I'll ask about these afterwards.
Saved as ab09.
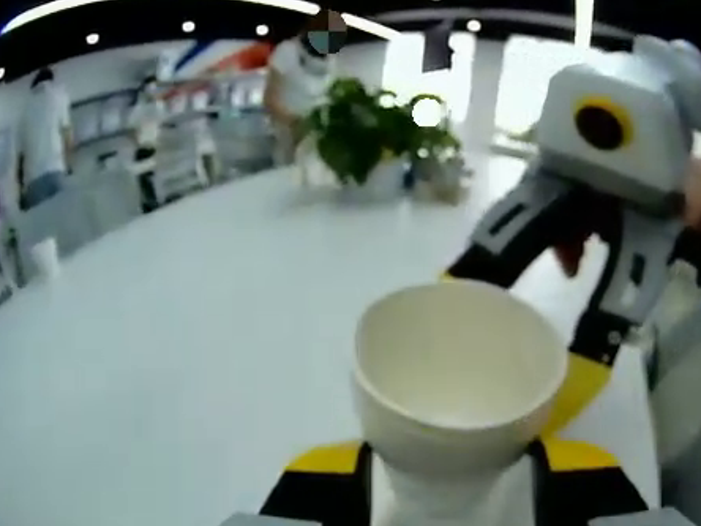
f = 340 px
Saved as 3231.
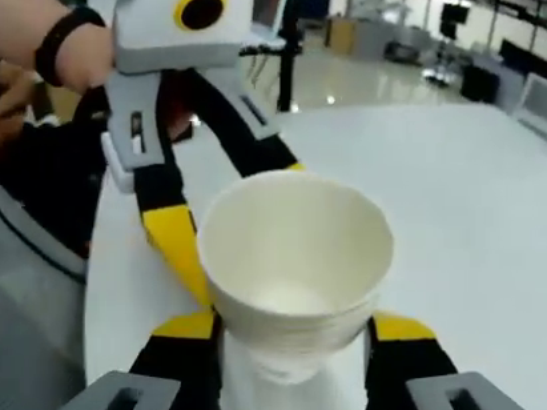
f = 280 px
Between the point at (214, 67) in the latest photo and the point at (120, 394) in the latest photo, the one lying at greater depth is the point at (214, 67) in the latest photo.
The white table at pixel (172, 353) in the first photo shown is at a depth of 33.8cm.
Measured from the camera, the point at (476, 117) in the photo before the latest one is 449.1cm away.
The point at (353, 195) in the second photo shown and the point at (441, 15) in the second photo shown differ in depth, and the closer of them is the point at (353, 195) in the second photo shown.
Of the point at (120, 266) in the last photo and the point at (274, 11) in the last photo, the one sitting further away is the point at (274, 11) in the last photo.
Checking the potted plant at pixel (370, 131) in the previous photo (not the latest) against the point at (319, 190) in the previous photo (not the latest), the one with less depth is the potted plant at pixel (370, 131) in the previous photo (not the latest).
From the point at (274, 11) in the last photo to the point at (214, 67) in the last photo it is 35.5cm.
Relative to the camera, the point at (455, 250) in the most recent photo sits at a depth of 28.5cm.
